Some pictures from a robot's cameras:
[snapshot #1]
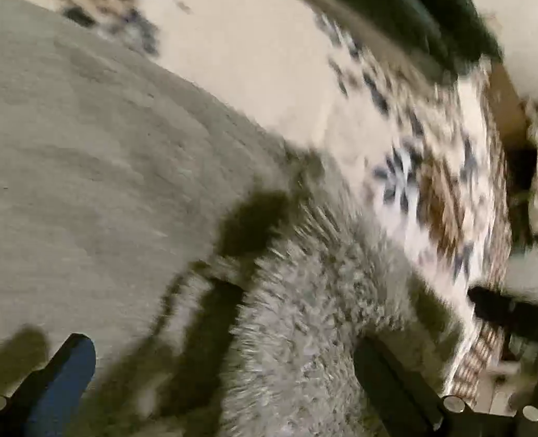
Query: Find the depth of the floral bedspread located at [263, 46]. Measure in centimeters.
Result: 25.1 cm
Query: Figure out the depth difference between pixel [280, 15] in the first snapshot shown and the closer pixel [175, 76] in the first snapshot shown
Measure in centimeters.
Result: 9.5 cm
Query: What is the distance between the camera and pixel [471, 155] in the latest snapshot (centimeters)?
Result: 53.1 cm
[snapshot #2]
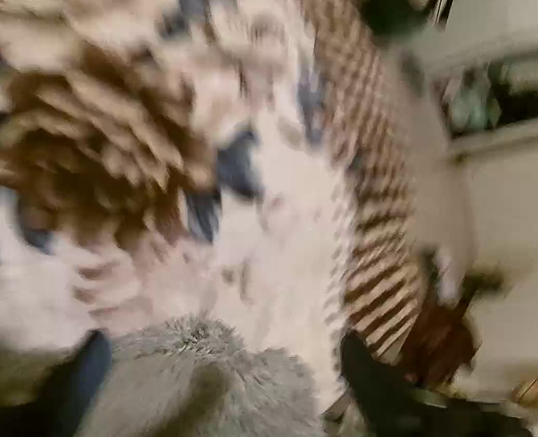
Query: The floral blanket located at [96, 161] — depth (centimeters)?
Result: 19.1 cm
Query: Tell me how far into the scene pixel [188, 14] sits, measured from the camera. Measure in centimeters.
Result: 25.7 cm
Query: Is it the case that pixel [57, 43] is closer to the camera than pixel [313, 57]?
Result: yep
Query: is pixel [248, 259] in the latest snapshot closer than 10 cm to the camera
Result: nope
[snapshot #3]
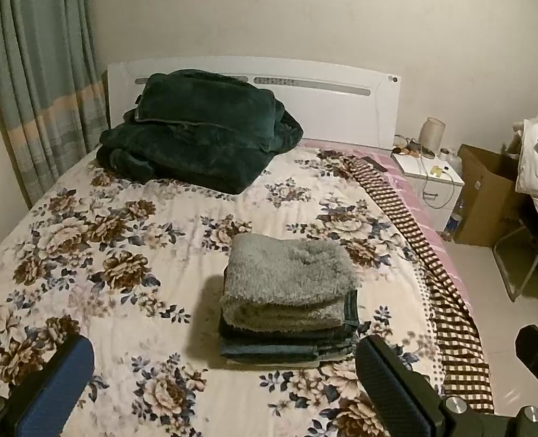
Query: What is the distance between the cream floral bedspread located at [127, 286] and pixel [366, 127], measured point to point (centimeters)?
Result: 167.5 cm
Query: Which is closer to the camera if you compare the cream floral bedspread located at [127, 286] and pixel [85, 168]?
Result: the cream floral bedspread located at [127, 286]
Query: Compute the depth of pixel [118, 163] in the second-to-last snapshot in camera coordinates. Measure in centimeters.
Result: 20.1 cm
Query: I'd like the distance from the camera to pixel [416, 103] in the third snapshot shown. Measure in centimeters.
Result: 191.0 cm
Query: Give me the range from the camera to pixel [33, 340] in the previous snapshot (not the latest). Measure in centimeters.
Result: 14.9 cm
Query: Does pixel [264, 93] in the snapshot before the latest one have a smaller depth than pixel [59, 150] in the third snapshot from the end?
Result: nope
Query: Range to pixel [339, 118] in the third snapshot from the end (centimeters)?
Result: 28.9 cm
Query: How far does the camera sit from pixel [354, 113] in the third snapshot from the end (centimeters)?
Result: 30.5 cm
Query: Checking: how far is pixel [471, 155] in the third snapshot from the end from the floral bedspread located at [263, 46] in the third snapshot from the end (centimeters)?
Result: 49.3 cm
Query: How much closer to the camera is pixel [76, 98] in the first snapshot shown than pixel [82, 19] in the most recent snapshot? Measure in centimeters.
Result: 129.5 cm
